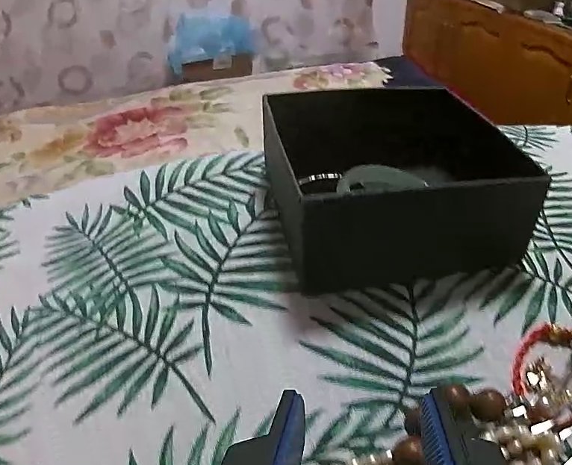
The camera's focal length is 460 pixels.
Estimate the camera's range to the spot at pixel x=229, y=19. Round it. Reply in plain English.
It's 75 inches away.
Which is more close to camera, the spot at pixel x=354, y=109 or the spot at pixel x=415, y=274? Reply in plain English.
The closer one is the spot at pixel x=415, y=274.
please estimate depth for the spot at pixel x=202, y=379
Round it. Reply in plain English.
It's roughly 7 inches from the lens.
Find which of the spot at pixel x=196, y=150 and the spot at pixel x=472, y=400 lies farther from the camera. Reply in plain English.
Looks like the spot at pixel x=196, y=150.
How far from the camera would you say the spot at pixel x=321, y=342 is? Round it. Reply in plain English.
Around 8 inches.
